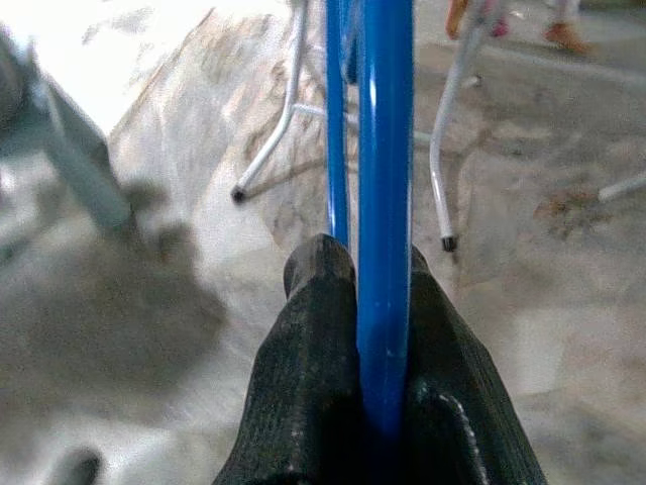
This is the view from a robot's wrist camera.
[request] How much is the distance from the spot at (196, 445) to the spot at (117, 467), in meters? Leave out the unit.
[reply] 0.131
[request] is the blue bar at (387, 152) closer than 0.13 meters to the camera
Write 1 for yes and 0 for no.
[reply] 1
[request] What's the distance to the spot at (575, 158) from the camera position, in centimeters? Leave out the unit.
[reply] 105.6
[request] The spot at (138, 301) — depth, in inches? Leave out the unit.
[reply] 32.9
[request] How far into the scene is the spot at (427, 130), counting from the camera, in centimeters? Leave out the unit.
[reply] 107.5
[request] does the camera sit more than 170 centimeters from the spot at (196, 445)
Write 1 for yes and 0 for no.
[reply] 0
